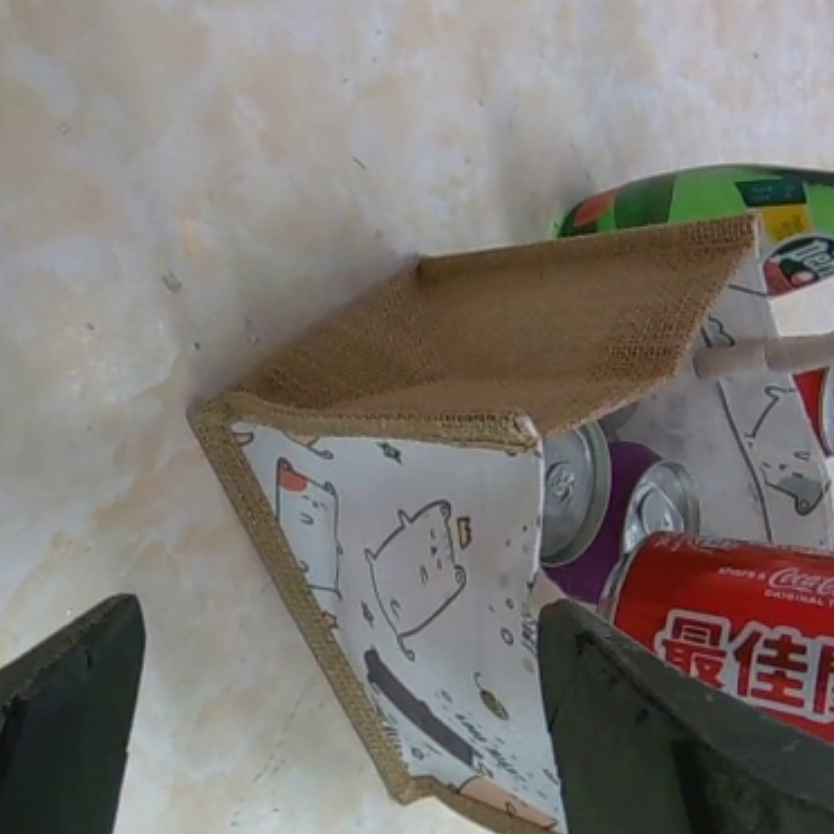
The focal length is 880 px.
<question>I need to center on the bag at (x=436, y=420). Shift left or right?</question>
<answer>The bag at (x=436, y=420)? right.</answer>
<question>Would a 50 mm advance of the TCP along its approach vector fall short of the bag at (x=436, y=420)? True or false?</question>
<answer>True.</answer>
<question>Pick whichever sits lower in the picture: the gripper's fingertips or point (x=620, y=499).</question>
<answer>In the picture, the gripper's fingertips appear lower than point (x=620, y=499).</answer>
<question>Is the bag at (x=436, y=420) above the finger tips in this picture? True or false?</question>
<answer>True.</answer>
